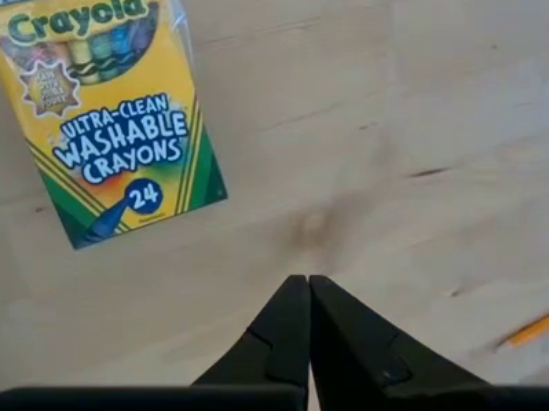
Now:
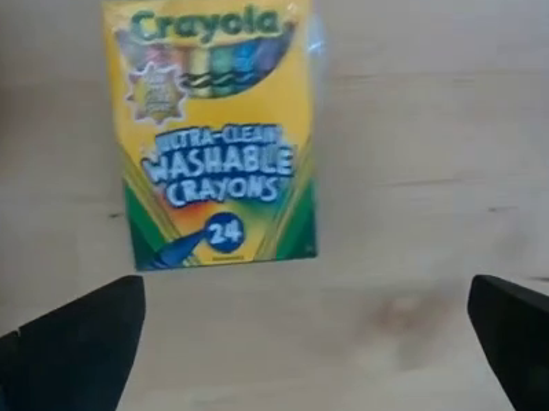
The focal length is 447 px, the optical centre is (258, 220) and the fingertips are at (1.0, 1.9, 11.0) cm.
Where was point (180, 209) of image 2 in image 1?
[100, 185]
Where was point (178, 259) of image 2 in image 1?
[109, 229]
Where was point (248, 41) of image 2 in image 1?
[120, 26]
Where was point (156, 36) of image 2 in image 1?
[35, 36]
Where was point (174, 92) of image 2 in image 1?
[66, 84]
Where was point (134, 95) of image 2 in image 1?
[29, 94]
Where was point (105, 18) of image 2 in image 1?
out of view
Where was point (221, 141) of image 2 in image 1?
[120, 118]
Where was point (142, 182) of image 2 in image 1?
[58, 169]
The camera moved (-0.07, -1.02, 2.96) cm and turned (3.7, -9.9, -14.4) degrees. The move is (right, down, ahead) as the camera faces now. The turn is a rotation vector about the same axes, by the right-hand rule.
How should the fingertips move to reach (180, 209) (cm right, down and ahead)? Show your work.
In image 1: (100, 185)
Lens distortion: small
With the camera's turn undone = (100, 185) rotated by (-3.7, 9.9, 14.4) degrees = (192, 188)
Disparity in y = 188 − 209 = -21 px
Pixels from centre = 188 − 220 = -32 px
Depth = (focal length × move down − pixels from centre × move ahead) / disparity = (447 × (-1.02) − (-32) × 2.96) / (-21) = (-455.94 − (-94.72)) / (-21) = -361.22 / (-21) = 17.2 cm
Right of the camera = (x − centre x) × depth / focal length = (180 − 258) × 17.2 / 447 = -3.0 cm
Down from the camera = (y − centre y) × depth / focal length = (209 − 220) × 17.2 / 447 = -0.4 cm
From the fingertips = (right, down, depth) − fingertips = (-3.0, -0.4, 17.2) − (1.0, 1.9, 11.0) = (-4.0, -2.3, 6.2) cm
Between the fingers? no
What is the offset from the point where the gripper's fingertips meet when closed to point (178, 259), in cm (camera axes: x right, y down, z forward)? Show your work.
In image 1: (109, 229)
Lens distortion: small
With the camera's turn undone = (109, 229) rotated by (-3.7, 9.9, 14.4) degrees = (189, 230)
Disparity in y = 230 − 259 = -29 px
Pixels from centre = 230 − 220 = 10 px
Depth = (focal length × move down − pixels from centre × move ahead) / disparity = (447 × (-1.02) − 10 × 2.96) / (-29) = (-455.94 − 29.6) / (-29) = -485.54 / (-29) = 16.7 cm
Right of the camera = (x − centre x) × depth / focal length = (178 − 258) × 16.7 / 447 = -3.0 cm
Down from the camera = (y − centre y) × depth / focal length = (259 − 220) × 16.7 / 447 = 1.5 cm
From the fingertips = (right, down, depth) − fingertips = (-3.0, 1.5, 16.7) − (1.0, 1.9, 11.0) = (-4.0, -0.4, 5.7) cm
Between the fingers? no
